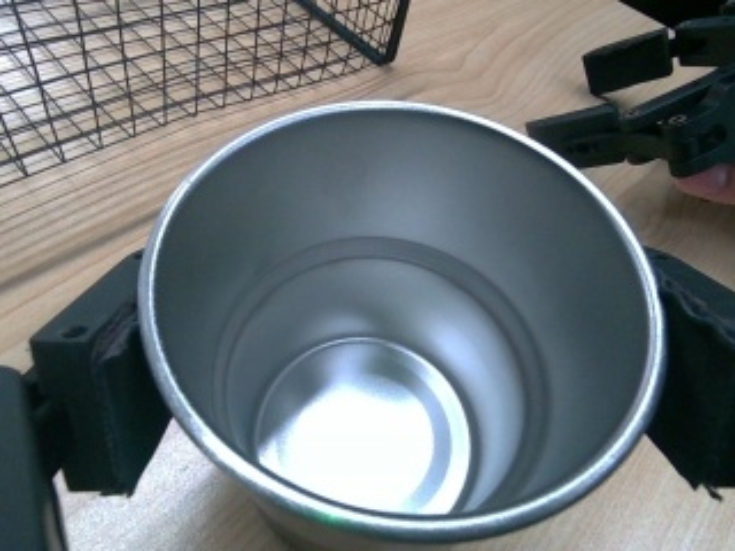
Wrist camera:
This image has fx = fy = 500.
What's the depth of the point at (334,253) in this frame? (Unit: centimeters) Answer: The camera is 11.4 cm from the point at (334,253).
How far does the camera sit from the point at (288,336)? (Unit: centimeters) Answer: The camera is 12.1 cm from the point at (288,336).
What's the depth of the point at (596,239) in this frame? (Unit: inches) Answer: I'd say 3.4 in.
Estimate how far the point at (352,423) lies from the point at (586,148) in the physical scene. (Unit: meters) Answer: ~0.152 m
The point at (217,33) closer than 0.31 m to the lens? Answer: yes
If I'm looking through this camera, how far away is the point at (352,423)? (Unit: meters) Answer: About 0.122 m.
